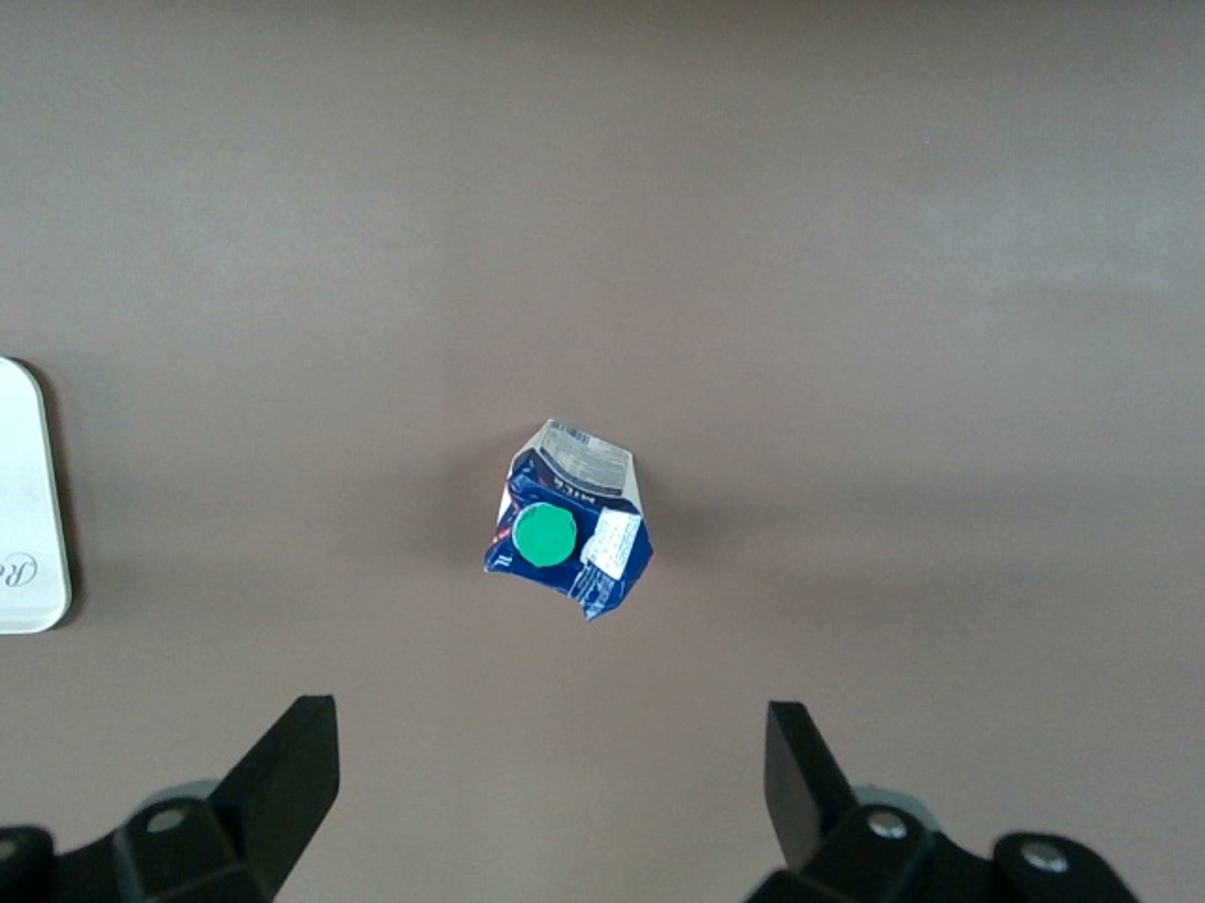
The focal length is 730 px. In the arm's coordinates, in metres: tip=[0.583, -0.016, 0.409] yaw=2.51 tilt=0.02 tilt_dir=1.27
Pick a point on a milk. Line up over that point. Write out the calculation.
Milk: pixel (569, 522)
Going straight down, the gripper lands at: (579, 511)
Error right in the image ~ -0.005 m
Error up in the image ~ -0.005 m
Image right, in the arm's axes = (cos(yaw), sin(yaw)) = (cos(2.51), sin(2.51)) = (-0.807, 0.590)
Image up, in the arm's axes = (-sin(yaw), cos(yaw)) = (-0.590, -0.807)
Move = error right * image right + error up * image up = -0.005 * (-0.807, 0.590) + (-0.005) * (-0.590, -0.807) = (0.007, 0.001) m
New position = tip + move = (0.583, -0.016) + (0.007, 0.001) = (0.590, -0.015) m
Length of the move = sqrt(0.007**2 + 0.001**2) = 0.007 m
Lined up before the move (within 0.02 m)? 0.007 < 0.02, so yes
